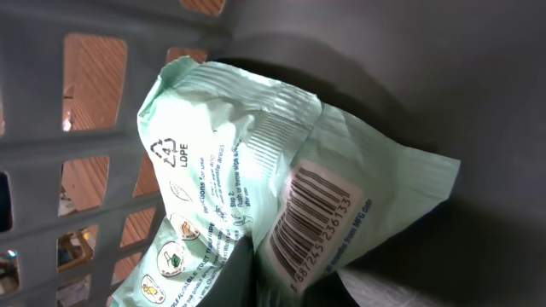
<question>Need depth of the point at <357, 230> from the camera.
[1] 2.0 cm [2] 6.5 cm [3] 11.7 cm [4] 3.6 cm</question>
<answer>2</answer>
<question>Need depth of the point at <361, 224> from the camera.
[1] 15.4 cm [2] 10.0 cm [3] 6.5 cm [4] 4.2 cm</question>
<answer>3</answer>
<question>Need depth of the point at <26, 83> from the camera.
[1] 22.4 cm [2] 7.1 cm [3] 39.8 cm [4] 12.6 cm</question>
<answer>2</answer>
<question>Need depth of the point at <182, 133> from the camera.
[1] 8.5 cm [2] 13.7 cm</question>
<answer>1</answer>
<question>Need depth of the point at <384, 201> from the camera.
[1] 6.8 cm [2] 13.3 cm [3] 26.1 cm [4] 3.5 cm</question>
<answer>1</answer>
